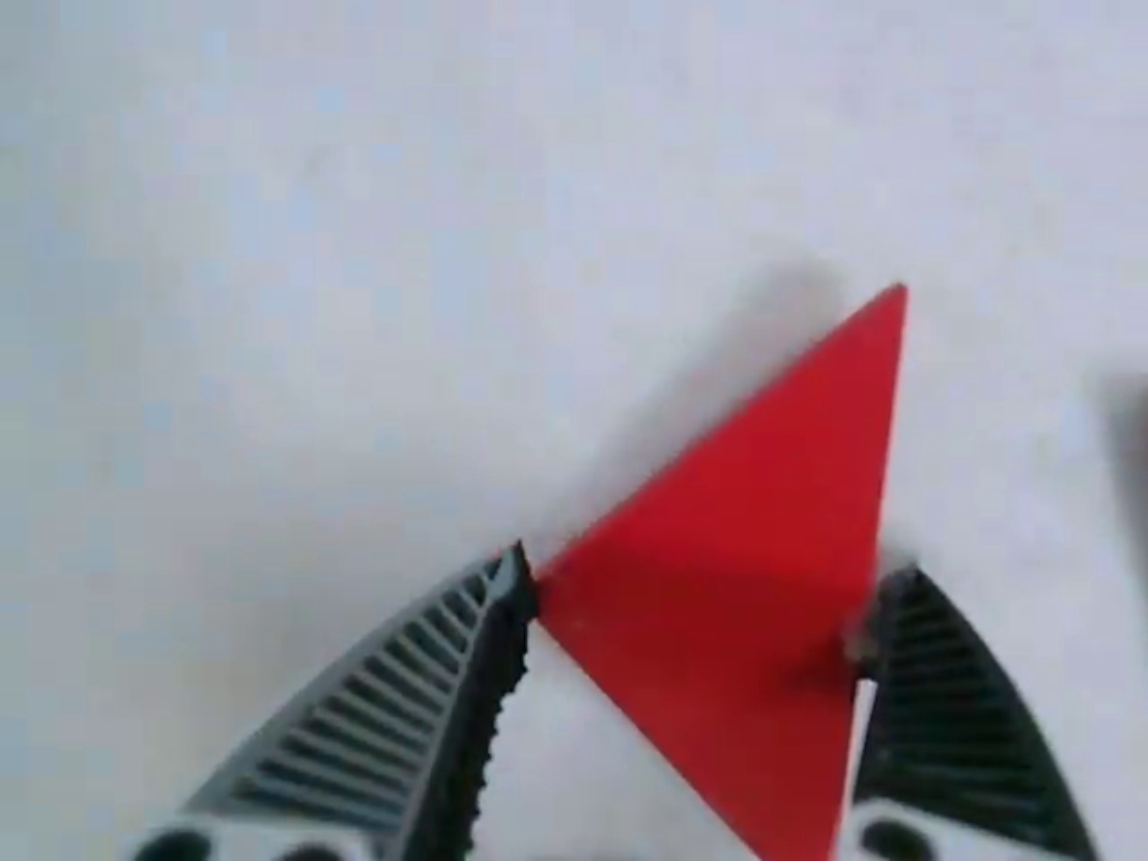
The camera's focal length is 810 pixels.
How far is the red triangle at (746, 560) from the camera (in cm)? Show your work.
True span ≈ 4.1 cm
Edges: (583, 536), (871, 579)
Apparent span = √((871 − 583)² + (579 − 536)²) = 291 px
Depth = focal length × true span / apparent span = 810 × 4.1 / 291 = 11.4 cm
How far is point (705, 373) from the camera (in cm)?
11.8
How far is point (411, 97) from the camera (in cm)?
11.0
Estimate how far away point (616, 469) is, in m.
0.123
